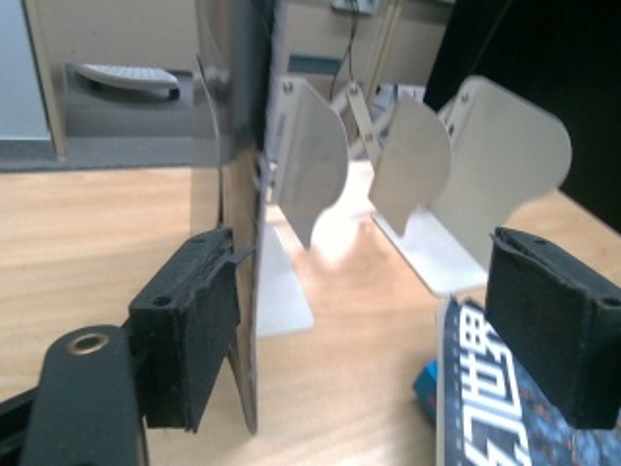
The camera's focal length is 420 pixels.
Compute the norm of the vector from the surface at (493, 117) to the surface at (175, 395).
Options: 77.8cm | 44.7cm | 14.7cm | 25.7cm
44.7cm
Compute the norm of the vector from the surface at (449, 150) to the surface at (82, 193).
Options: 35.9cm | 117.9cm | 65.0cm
35.9cm
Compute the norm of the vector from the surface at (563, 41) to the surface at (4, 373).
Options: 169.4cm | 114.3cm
169.4cm
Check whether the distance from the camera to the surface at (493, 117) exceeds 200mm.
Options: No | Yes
Yes
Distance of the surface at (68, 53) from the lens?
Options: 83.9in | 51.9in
51.9in
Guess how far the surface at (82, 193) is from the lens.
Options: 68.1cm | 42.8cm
42.8cm
